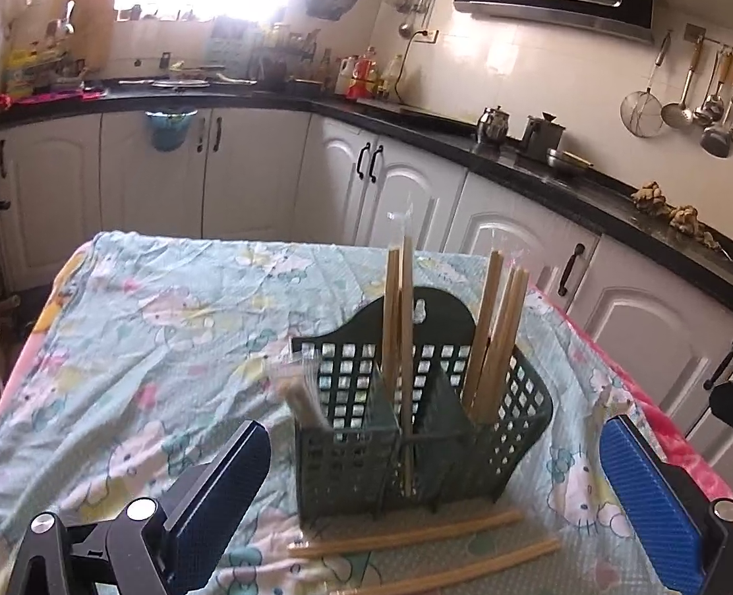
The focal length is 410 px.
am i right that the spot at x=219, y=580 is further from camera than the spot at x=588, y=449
no
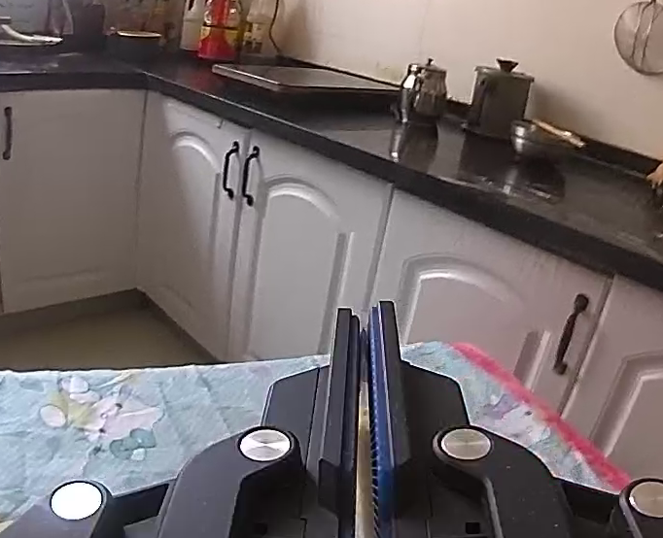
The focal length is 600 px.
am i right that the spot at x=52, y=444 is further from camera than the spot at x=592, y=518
yes
